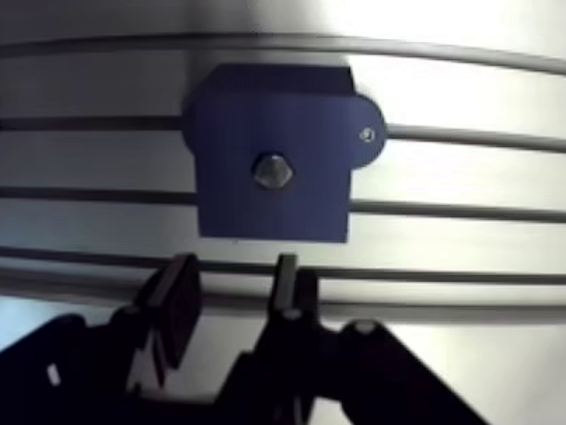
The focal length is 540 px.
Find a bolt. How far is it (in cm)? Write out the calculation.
Pixel: (272, 166)
Opposite edges: (254, 171), (292, 171)
Size in the image = 292 - 254 = 38 px
Physical size ≈ 1.7 cm
Distance from the camera = focal length × physical size / size in the image = 540 × 1.7 / 38 = 24.2 cm
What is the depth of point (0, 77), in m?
0.29
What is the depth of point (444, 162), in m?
0.32
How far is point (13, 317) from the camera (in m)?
0.36
